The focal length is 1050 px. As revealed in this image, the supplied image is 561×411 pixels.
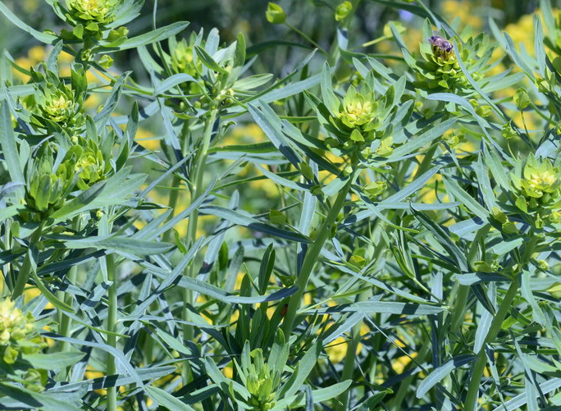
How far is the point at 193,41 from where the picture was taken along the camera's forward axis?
131cm

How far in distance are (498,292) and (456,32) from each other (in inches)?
13.0

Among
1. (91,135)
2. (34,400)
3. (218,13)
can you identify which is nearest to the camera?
(34,400)

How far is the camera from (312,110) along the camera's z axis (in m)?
1.28

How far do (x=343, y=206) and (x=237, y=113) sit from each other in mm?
181

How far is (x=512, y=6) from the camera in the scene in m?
4.47

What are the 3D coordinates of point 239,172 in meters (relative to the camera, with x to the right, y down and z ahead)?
(-0.05, -0.04, 1.38)

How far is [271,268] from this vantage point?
1.27 meters

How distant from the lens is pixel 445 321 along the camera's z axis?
1311 mm

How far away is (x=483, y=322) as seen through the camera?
1.25 m

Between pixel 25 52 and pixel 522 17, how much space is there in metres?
2.13

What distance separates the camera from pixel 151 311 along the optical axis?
4.23ft

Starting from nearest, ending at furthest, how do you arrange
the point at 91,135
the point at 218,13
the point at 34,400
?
the point at 34,400
the point at 91,135
the point at 218,13

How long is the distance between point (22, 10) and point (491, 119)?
270 centimetres

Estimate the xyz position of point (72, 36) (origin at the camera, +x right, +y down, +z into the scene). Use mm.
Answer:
(-247, -201, 1254)

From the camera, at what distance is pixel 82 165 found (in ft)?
3.59

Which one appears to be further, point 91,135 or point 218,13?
point 218,13

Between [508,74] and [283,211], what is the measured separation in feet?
1.12

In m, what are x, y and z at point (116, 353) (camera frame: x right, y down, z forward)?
(-0.16, 0.14, 1.02)

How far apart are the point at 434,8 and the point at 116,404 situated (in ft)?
11.8

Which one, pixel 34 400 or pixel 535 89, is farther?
pixel 535 89

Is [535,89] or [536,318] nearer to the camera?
[536,318]

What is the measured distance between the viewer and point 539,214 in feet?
3.60
